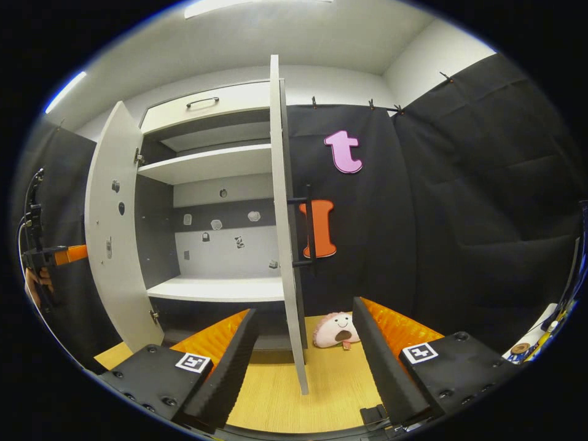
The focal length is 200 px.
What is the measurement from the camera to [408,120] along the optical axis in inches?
36.30

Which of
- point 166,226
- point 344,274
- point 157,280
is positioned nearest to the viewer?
point 157,280

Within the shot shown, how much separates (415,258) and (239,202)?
959 mm

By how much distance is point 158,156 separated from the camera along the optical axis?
24.46 inches

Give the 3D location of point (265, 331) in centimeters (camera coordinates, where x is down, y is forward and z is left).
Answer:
(53.2, 70.7, 12.6)

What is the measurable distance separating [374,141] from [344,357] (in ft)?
4.112

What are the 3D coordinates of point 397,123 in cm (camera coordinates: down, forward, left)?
(-71.6, 100.3, -66.0)

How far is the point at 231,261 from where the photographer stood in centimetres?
82.1

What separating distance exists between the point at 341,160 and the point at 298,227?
48.8 centimetres

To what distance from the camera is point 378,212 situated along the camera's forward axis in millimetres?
980

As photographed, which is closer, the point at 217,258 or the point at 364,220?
the point at 217,258

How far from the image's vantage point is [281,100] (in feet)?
1.738

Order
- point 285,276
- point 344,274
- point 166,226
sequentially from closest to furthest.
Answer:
point 285,276 → point 166,226 → point 344,274

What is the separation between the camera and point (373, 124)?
1.035 meters

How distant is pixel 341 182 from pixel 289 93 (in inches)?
34.45

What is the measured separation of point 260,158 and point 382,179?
0.719m

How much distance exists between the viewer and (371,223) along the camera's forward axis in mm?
984

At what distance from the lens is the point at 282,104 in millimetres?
527

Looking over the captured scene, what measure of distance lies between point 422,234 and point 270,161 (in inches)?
33.96

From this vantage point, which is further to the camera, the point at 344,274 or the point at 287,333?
the point at 344,274

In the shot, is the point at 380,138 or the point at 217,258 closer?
the point at 217,258

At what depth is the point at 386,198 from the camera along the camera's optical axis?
97.4cm

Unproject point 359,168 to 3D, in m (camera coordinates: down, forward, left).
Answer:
(-0.329, 1.019, -0.360)
